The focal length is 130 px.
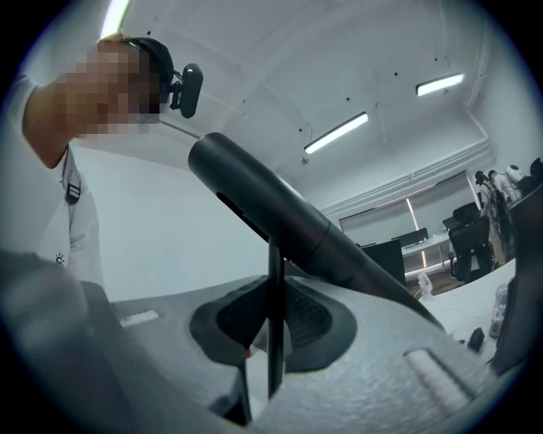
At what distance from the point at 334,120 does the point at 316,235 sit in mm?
3057

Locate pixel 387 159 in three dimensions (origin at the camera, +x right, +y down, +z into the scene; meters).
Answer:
(2.701, -1.267, 2.288)

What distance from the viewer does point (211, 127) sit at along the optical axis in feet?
6.378

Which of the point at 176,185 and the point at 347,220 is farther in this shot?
the point at 347,220

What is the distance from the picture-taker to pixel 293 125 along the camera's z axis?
89.48 inches

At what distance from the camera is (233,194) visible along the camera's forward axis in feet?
0.365

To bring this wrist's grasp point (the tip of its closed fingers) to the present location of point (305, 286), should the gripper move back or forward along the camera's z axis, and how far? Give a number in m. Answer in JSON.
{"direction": "back", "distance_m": 0.022}

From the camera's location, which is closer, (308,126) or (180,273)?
(180,273)

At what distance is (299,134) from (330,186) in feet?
5.146

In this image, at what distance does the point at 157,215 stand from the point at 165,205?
0.597 ft

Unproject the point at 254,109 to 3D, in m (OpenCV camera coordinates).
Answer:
(-0.327, -1.856, 1.914)

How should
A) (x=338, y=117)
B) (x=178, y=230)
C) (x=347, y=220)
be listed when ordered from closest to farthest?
(x=178, y=230)
(x=338, y=117)
(x=347, y=220)

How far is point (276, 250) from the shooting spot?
0.110m

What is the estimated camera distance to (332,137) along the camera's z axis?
187.1 centimetres

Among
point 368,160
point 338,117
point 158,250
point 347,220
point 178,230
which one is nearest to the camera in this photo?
point 158,250

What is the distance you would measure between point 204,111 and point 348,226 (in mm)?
4293

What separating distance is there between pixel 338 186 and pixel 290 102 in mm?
2234

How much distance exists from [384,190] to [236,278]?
11.012ft

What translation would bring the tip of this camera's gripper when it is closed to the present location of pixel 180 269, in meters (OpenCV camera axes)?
(-1.041, 0.581, 1.103)

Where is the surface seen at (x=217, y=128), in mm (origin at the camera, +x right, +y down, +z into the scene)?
(-981, -1527, 1951)

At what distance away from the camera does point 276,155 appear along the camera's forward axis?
294.8 cm

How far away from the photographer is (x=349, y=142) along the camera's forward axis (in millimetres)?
2634

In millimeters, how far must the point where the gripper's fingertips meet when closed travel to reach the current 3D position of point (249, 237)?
2099

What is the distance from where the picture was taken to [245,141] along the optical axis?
2.552m

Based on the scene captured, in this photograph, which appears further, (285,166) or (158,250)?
(285,166)

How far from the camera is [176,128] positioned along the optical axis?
1.861m

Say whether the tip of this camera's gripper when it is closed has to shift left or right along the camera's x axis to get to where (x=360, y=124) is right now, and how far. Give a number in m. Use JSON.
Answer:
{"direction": "right", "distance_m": 1.432}
